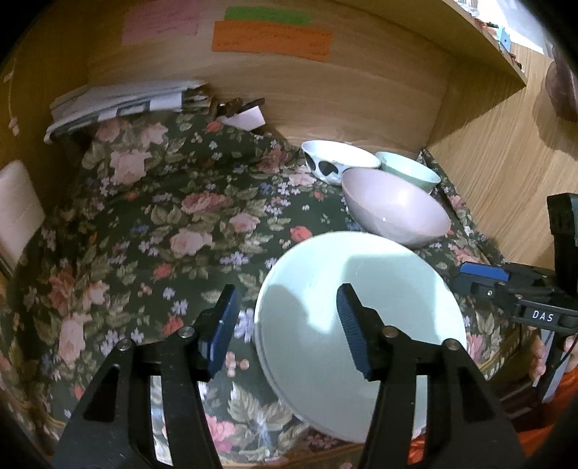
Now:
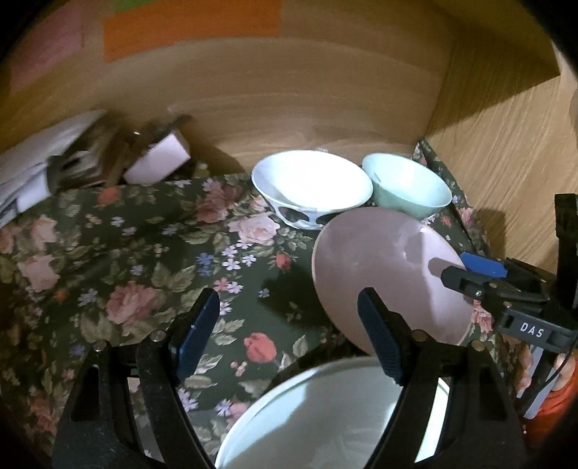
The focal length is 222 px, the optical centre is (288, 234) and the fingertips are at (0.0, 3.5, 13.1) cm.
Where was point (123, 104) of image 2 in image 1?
[218, 82]
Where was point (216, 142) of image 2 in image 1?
[276, 125]
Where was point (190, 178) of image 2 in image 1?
[264, 136]
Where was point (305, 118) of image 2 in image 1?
[338, 119]
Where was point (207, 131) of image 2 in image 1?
[272, 115]
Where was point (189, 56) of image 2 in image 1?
[269, 63]
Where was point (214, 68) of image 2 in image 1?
[284, 74]
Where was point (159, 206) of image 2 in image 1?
[242, 145]
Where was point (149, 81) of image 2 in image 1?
[241, 72]
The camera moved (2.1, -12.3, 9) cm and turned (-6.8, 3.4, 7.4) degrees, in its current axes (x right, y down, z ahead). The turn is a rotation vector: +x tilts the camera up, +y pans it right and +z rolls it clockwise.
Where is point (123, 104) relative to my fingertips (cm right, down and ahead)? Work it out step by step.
Same point in image 1: (218, 82)
Lens distortion: too large to triangulate
Depth ≈ 16.9 cm
Right of the camera ≈ -19.0 cm
Down from the camera ≈ -15.1 cm
From the fingertips = (right, down, depth) - fingertips = (-19.0, -15.1, 16.9) - (0.0, 3.5, 13.1) = (-19.0, -18.6, 3.8) cm
Between the fingers? no
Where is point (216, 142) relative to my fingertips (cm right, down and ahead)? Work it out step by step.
Same point in image 1: (276, 125)
Lens distortion: too large to triangulate
Depth ≈ 25.9 cm
Right of the camera ≈ -9.2 cm
Down from the camera ≈ -11.9 cm
From the fingertips = (right, down, depth) - fingertips = (-9.2, -11.9, 25.9) - (0.0, 3.5, 13.1) = (-9.2, -15.4, 12.8) cm
Between the fingers? no
